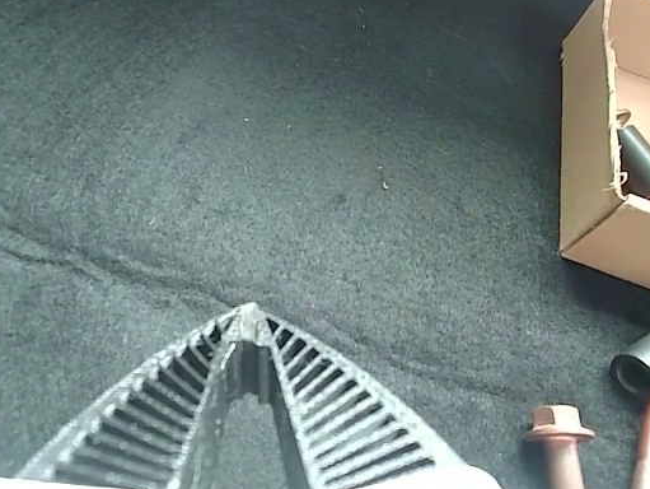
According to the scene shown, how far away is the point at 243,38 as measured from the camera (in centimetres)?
24.9

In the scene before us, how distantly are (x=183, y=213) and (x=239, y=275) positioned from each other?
0.030 meters

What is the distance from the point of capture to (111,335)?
0.545 ft

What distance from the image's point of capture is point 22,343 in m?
0.158

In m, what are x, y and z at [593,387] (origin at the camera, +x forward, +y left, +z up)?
(0.206, -0.093, -0.049)

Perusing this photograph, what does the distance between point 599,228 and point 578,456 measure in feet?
0.263

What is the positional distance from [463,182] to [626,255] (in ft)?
0.216

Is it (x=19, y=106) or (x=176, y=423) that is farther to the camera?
(x=19, y=106)

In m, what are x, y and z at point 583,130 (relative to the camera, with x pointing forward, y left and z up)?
(0.253, -0.111, 0.049)

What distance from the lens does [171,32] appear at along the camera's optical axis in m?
0.239

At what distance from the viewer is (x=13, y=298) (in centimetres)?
16.3

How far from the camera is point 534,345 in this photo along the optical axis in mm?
208

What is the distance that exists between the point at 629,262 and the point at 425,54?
0.131m

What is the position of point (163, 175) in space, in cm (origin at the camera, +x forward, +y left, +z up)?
(20.0, 5.7, 2.4)

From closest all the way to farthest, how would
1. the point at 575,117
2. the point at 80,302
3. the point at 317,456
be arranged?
the point at 317,456 → the point at 80,302 → the point at 575,117

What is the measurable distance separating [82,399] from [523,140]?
0.689 ft

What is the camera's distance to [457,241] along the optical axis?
0.223 m

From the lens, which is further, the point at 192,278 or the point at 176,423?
the point at 192,278

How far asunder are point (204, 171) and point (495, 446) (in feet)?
0.435

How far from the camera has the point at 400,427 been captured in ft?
0.309

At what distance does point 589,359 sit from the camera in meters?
0.211

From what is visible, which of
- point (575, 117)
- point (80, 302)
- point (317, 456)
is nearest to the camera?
point (317, 456)
